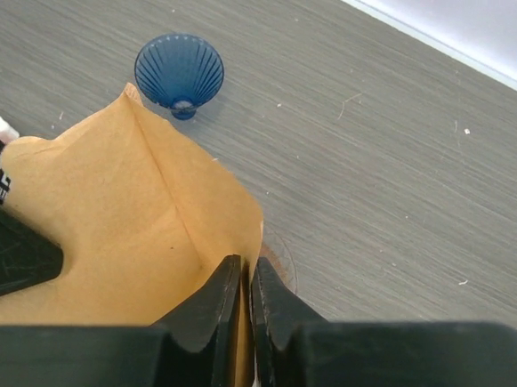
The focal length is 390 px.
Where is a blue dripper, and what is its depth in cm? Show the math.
Location: (179, 61)
Edge pixels: (149, 41), (208, 101)
Apparent span = √((208 − 149)² + (101 − 41)²) = 84 px
Real span ≈ 8.9 cm
Distance = focal length × real span / apparent span = 390 × 8.9 / 84 = 41.3 cm
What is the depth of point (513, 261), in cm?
47.6
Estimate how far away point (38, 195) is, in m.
0.13
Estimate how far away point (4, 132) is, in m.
0.42
